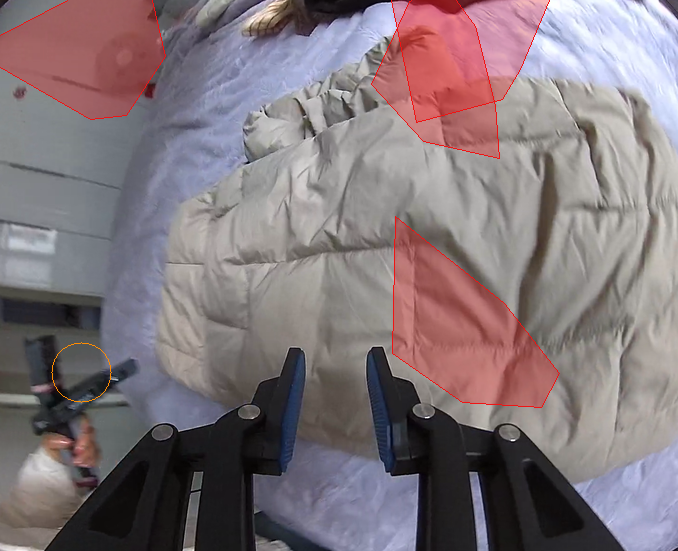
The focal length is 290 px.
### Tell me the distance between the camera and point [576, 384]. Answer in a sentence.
It's about 4.3 inches away.

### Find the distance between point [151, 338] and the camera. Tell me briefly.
Around 23.1 inches.

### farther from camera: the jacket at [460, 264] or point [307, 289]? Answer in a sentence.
Point [307, 289] is further.

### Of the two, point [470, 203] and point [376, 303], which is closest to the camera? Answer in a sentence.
Point [470, 203] is closer to the camera.

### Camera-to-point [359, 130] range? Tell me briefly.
Estimated at 8.0 inches.

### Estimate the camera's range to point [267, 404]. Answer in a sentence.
That's 3.0 inches.

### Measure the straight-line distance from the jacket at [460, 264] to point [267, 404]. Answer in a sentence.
It's about 5.0 inches.

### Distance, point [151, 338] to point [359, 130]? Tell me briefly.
Estimated: 26.1 inches.

